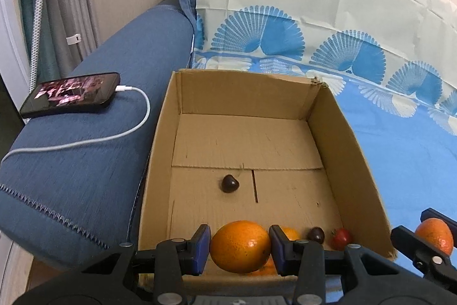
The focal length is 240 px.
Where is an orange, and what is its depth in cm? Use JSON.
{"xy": [241, 245], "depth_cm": 12.6}
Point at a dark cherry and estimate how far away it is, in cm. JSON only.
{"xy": [230, 184], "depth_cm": 34.9}
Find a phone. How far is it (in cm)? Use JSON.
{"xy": [91, 92], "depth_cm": 25.4}
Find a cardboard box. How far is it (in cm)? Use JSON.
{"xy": [282, 134], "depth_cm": 44.5}
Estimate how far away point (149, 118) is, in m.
0.32
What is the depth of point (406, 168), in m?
0.47
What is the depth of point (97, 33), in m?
0.72
